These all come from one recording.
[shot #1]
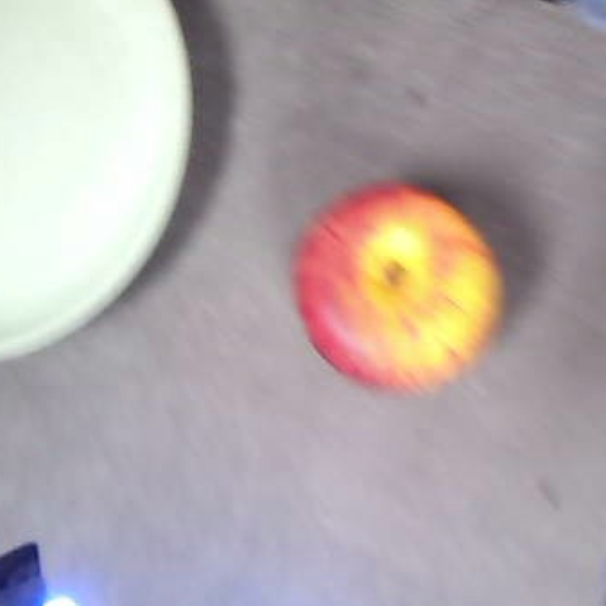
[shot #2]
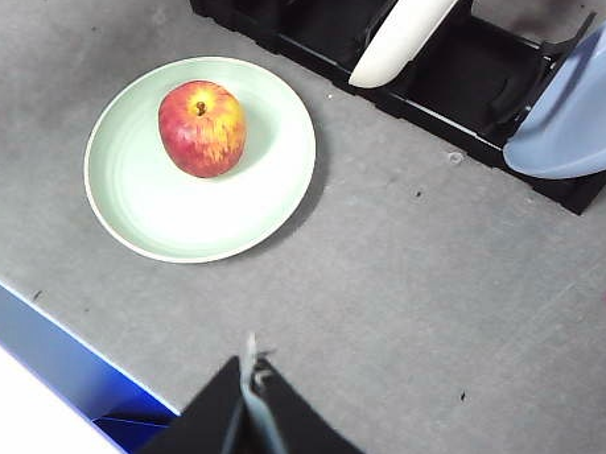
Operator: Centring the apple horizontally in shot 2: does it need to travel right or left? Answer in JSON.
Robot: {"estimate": "right"}
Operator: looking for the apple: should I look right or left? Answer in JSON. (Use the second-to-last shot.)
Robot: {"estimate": "right"}
